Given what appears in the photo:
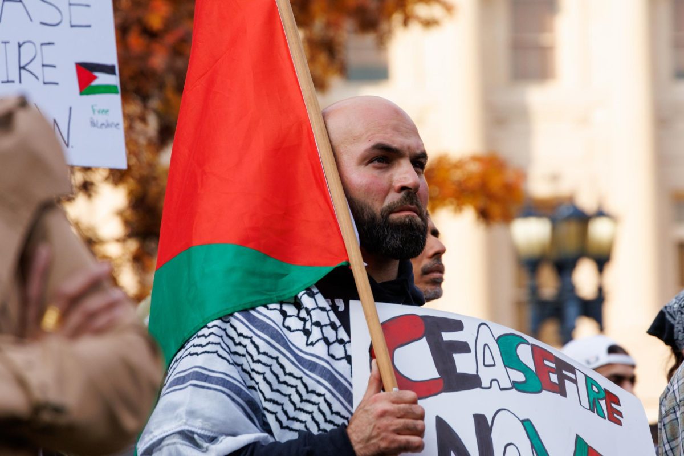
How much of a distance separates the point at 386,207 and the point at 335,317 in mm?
443

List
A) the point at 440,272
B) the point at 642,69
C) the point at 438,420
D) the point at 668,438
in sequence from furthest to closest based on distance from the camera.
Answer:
the point at 642,69 → the point at 440,272 → the point at 668,438 → the point at 438,420

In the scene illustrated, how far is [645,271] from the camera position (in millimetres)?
32557

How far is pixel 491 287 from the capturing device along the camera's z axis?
109 ft

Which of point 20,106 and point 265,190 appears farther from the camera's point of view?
point 265,190

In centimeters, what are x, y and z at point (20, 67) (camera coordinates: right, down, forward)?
(-92, -46, 603)

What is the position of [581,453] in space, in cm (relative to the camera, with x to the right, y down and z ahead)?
(52, 49, 461)

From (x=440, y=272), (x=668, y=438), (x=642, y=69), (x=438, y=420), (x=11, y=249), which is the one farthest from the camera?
(x=642, y=69)

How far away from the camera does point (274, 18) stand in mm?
5207

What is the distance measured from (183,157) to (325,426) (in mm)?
999

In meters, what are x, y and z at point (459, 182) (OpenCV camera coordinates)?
(0.99, -0.39, 17.78)

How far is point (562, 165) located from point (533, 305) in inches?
441

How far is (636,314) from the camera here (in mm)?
32557

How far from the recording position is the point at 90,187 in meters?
16.2

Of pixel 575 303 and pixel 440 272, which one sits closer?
pixel 440 272

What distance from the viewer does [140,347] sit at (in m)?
2.74

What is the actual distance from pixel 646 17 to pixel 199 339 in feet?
95.7

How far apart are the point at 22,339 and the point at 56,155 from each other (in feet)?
0.81

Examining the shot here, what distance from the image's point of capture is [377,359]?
434cm

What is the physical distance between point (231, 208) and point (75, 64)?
161cm

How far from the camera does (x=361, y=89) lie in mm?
32975

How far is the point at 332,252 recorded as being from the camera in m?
4.70

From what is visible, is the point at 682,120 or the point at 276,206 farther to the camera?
the point at 682,120
